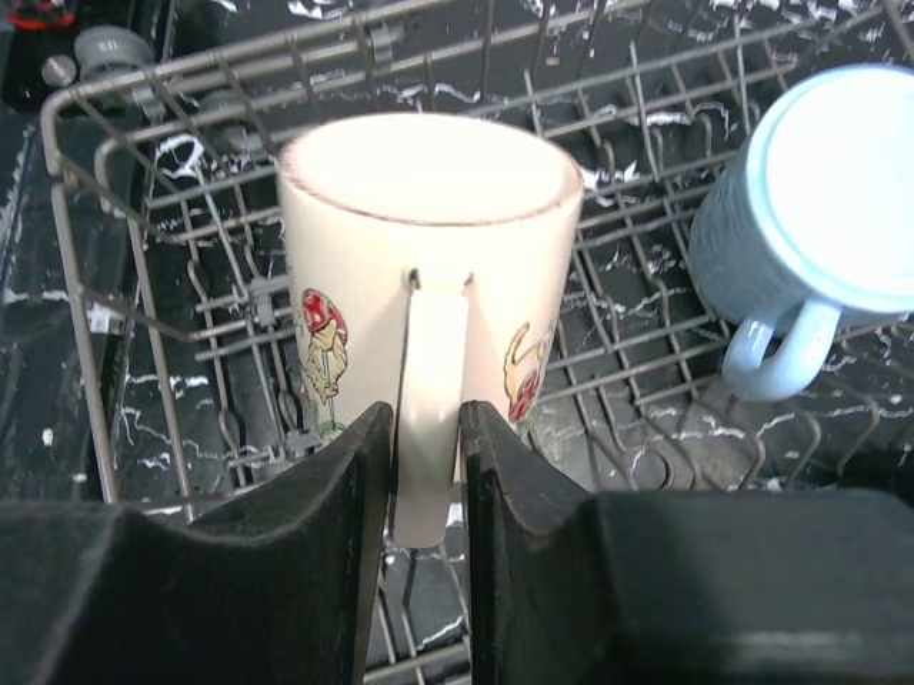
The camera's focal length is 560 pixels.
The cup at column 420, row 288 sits 3.3cm from the gripper's fingertips.
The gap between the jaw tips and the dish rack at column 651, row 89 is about 27.9cm.
